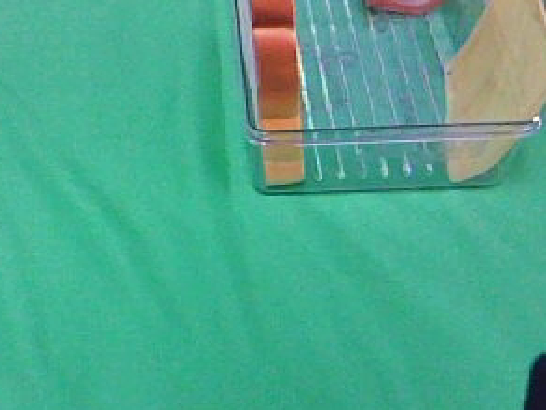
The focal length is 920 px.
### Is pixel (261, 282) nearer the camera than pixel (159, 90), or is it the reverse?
pixel (261, 282)

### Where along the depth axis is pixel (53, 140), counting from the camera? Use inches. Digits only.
18.6

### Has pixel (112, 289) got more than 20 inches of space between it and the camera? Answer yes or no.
No

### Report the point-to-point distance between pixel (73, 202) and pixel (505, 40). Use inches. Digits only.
8.8

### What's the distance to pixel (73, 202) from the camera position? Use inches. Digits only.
17.6

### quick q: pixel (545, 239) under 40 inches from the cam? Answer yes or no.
Yes

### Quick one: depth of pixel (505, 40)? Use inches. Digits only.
18.1

